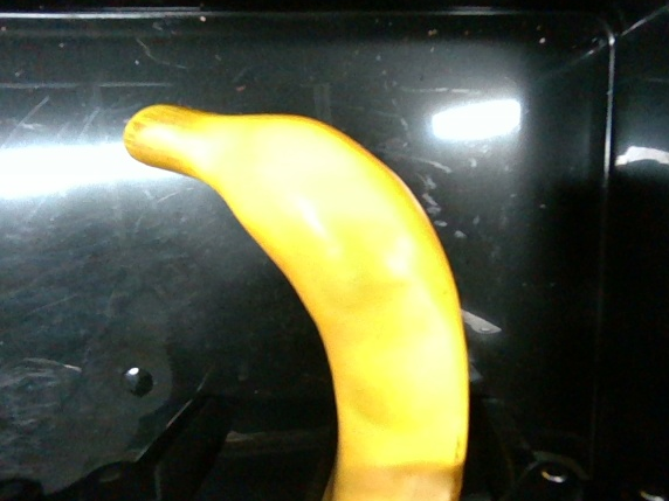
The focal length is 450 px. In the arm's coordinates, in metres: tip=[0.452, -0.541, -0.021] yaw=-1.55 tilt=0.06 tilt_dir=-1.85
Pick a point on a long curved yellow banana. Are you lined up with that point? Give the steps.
Long curved yellow banana: at (329, 211)
Going straight down, the gripper lands at: (349, 431)
Offset right in the image ≈ -0.001 m
Offset up in the image ≈ 0.079 m
Image right, in the arm's axes = (cos(yaw), sin(yaw)) = (cos(-1.55), sin(-1.55)) = (0.021, -1.000)
Image up, in the arm's axes = (-sin(yaw), cos(yaw)) = (1.000, 0.021)
Move = offset right · image right + offset up · image up = -0.001 · (0.021, -1.000) + 0.079 · (1.000, 0.021) = (0.079, 0.003) m
Goal = tip + move = (0.452, -0.541) + (0.079, 0.003) = (0.531, -0.538) m
Distance to move = √(0.079² + 0.003²) = 0.079 m
Lined up (within 0.02 m)? 0.079 ≥ 0.02, so no
